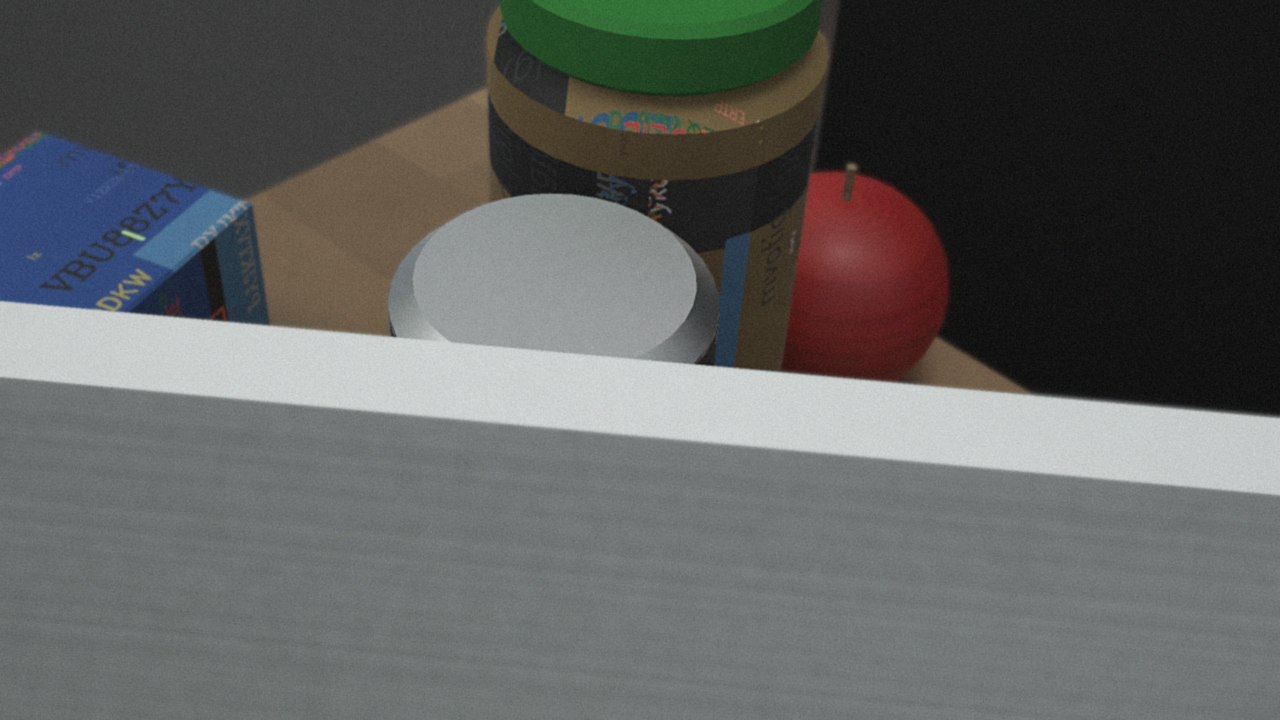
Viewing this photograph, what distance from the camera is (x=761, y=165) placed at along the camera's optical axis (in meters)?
0.29

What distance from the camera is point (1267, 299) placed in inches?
23.95

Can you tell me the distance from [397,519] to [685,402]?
0.121 feet

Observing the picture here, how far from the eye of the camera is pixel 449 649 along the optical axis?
19.2 centimetres

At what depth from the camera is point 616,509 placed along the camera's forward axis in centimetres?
17.2

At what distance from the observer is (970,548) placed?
172 mm

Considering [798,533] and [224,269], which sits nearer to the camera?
[798,533]

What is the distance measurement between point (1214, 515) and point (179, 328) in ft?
0.39

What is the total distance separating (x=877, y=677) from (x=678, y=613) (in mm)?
27

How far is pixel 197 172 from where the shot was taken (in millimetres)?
1666

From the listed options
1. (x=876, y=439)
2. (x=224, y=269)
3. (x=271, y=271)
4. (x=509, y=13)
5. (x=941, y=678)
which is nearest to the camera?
(x=876, y=439)

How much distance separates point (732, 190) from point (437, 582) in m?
0.13

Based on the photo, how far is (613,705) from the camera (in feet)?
0.65

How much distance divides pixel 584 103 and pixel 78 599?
0.433 ft

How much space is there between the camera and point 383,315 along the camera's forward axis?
1.435ft

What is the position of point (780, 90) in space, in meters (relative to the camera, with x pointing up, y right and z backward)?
(0.051, 0.026, -0.286)

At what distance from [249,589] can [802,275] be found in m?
0.22

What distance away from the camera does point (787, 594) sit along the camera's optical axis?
18.0 cm

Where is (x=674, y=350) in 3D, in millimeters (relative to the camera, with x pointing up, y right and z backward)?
(1, 5, -232)

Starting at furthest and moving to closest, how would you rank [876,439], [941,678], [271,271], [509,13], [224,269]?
[271,271]
[224,269]
[509,13]
[941,678]
[876,439]

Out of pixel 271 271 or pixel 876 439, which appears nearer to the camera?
pixel 876 439

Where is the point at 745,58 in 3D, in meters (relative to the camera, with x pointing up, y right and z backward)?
(0.054, 0.019, -0.274)
